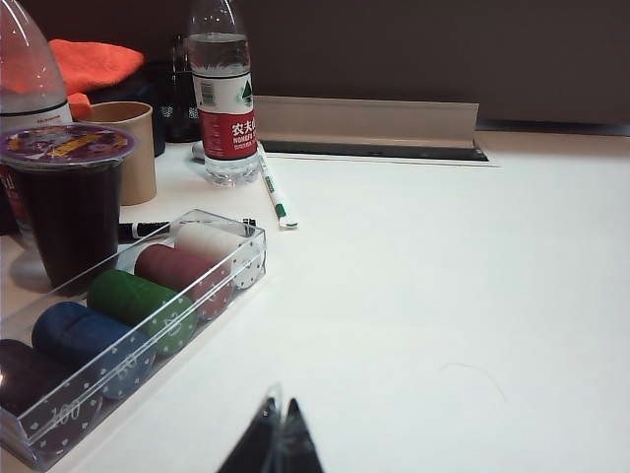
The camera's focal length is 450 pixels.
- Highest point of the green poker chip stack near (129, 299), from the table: 4cm.
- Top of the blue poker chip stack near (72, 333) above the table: 4cm.
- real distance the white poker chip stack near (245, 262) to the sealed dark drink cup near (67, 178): 13cm.
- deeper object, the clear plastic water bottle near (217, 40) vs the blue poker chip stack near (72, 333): The clear plastic water bottle.
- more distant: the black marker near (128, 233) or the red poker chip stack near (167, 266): The black marker.
